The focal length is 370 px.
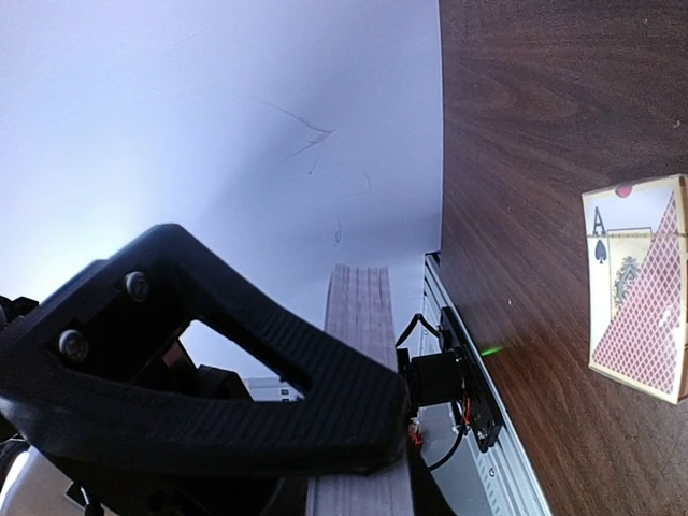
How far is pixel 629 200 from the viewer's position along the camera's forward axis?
4.85 inches

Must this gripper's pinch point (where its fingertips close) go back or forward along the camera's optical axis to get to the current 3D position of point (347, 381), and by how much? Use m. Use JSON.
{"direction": "back", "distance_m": 0.027}

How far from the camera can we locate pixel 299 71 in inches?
16.78

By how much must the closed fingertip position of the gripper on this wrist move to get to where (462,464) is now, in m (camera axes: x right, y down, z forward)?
(0.158, 0.241, 0.346)

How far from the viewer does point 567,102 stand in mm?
180

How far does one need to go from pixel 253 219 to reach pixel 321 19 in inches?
11.93

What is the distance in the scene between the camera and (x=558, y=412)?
219 mm

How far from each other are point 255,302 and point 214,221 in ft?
1.637

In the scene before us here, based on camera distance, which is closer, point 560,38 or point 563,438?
point 560,38

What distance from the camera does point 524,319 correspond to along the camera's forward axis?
0.898ft

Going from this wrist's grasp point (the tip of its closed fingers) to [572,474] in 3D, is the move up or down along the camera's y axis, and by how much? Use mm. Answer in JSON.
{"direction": "down", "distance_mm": 100}

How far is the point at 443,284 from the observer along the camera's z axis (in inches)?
20.07

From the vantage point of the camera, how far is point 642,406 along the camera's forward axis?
0.441 feet

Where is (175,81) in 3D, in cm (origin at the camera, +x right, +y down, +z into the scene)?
(-23.7, -23.7, 41.9)

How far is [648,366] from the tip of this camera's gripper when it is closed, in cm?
12.9

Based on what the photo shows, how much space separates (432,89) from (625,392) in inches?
16.14

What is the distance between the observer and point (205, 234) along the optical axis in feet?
1.790

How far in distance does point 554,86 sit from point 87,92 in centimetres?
57.6

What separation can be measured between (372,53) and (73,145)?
475mm

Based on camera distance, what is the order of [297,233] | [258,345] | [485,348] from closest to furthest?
[258,345] → [485,348] → [297,233]

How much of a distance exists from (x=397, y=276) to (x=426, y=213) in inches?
4.82

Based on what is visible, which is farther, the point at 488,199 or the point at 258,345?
the point at 488,199

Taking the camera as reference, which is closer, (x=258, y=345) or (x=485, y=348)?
(x=258, y=345)

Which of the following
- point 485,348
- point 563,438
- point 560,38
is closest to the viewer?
point 560,38

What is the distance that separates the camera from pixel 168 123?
1.474 feet

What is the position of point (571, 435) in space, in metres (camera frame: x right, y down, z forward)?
(0.154, 0.126, 0.200)

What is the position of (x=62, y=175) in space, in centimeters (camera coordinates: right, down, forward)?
(-47.9, -13.3, 46.9)
